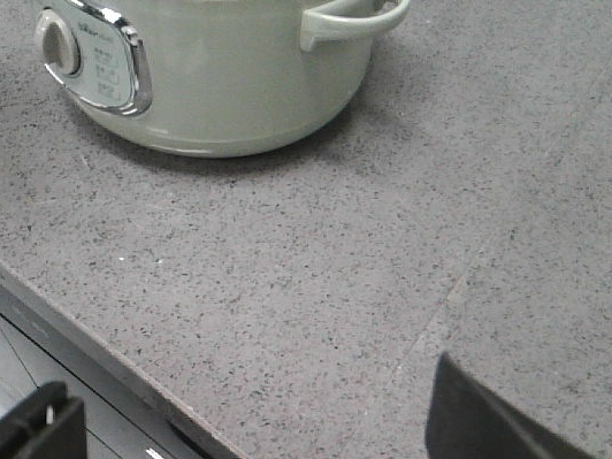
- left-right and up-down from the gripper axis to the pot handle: right 40 millimeters / up 84 millimeters
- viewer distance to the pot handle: 314 millimeters
